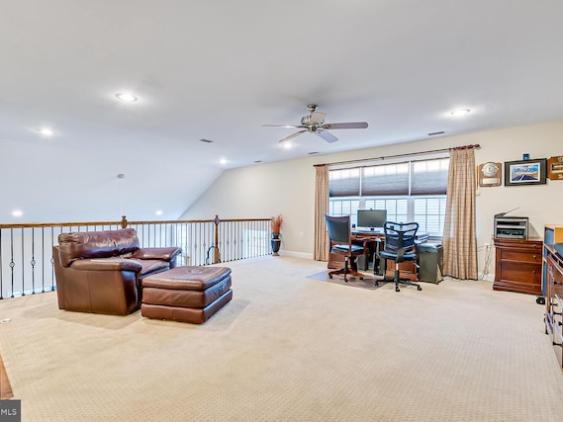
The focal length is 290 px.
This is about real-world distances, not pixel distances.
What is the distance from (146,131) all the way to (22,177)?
125 inches

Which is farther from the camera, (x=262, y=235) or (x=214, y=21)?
(x=262, y=235)

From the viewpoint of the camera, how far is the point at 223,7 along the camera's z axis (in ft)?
6.16

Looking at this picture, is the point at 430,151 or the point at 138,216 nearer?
the point at 430,151

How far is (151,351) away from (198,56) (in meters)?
2.50

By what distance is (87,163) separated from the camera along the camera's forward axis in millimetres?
6248

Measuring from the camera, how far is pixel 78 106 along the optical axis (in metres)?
3.56

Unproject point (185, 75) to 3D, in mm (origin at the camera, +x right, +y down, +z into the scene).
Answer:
(-941, -1323, 2820)

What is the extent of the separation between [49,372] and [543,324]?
4407 millimetres

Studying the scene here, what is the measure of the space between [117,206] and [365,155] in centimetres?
659

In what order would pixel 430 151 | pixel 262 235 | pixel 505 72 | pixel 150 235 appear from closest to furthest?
pixel 505 72 → pixel 430 151 → pixel 262 235 → pixel 150 235

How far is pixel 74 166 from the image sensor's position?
20.2ft

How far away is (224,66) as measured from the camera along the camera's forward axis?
2.65m

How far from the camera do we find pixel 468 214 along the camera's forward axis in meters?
4.96

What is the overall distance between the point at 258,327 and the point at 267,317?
0.28 m

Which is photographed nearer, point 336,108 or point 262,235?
point 336,108

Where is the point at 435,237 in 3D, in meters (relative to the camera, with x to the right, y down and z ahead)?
(2.78, 0.48, 5.43)

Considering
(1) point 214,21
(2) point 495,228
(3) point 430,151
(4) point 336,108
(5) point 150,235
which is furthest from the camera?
(5) point 150,235

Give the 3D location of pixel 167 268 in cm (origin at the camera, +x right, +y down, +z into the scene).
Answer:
(-151, 76, 380)

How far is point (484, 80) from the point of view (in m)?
3.00

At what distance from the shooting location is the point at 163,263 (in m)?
3.76

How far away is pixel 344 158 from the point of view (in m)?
6.51

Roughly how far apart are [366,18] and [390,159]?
4173 mm
